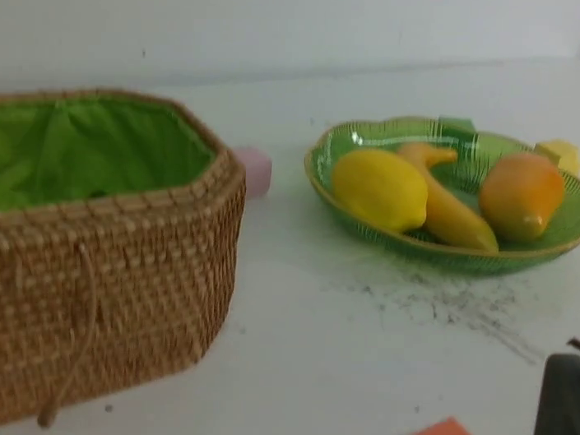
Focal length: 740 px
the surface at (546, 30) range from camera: 108 cm
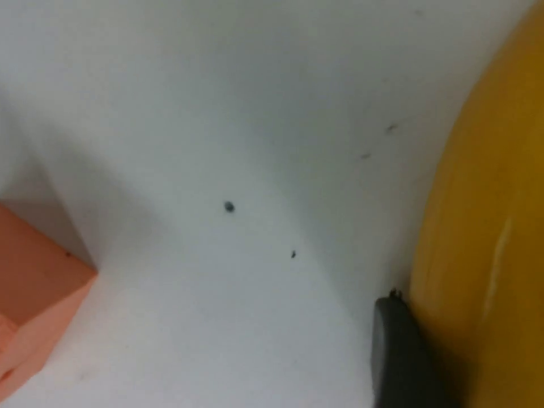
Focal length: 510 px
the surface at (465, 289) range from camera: 8 cm
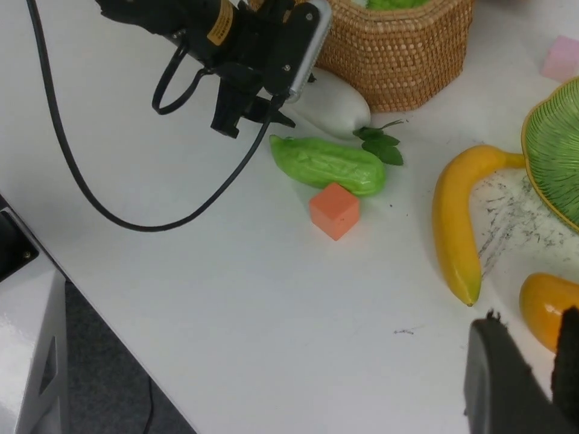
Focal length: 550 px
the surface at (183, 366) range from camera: 48 cm
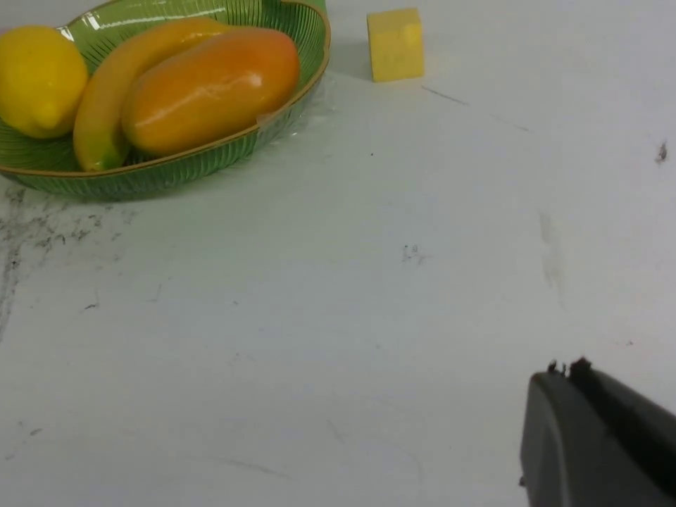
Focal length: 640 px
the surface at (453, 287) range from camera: 30 cm
